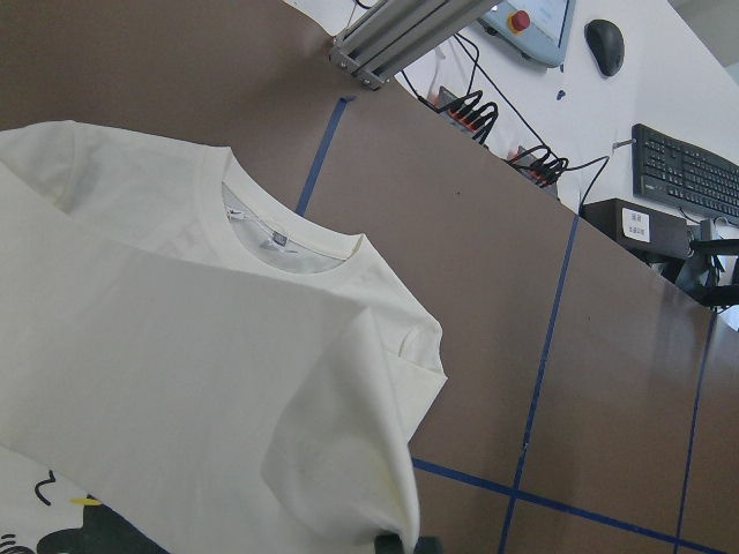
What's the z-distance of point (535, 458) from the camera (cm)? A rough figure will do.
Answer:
71cm
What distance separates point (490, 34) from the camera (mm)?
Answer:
867mm
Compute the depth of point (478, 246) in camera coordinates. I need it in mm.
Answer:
683mm
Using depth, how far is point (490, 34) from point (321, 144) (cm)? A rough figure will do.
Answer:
46cm
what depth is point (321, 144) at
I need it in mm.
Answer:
571mm
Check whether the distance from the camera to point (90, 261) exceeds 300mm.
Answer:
yes
